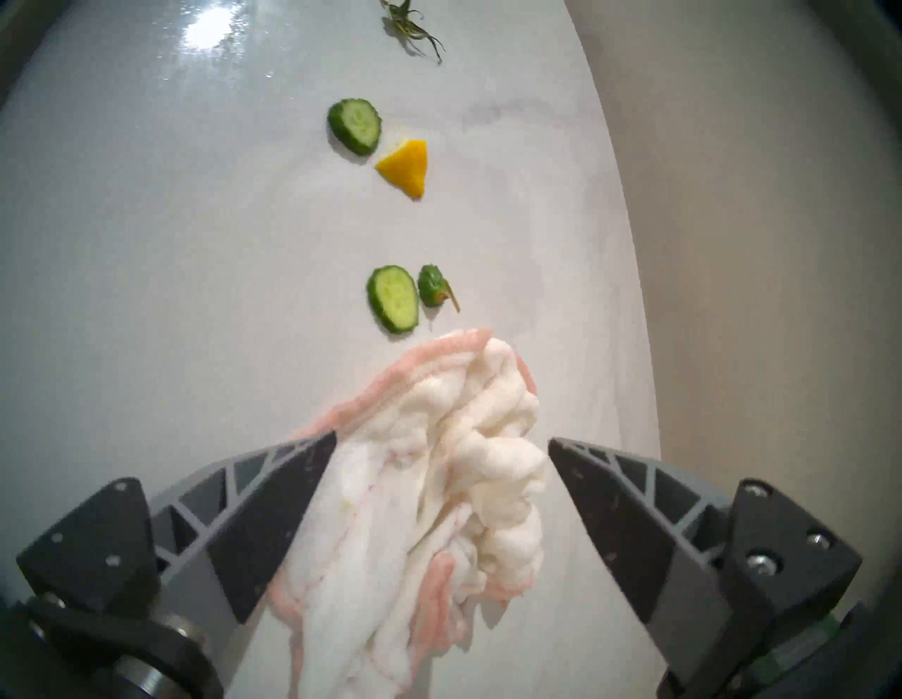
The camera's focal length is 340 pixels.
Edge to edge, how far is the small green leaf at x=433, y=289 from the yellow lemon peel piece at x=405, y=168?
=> 36mm.
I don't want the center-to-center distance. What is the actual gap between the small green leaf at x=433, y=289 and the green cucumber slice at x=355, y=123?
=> 57mm.
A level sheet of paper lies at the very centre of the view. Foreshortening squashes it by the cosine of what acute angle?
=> 51 degrees.
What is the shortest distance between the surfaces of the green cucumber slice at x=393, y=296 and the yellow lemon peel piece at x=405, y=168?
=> 43mm.
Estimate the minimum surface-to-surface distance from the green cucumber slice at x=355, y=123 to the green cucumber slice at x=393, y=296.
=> 52mm.
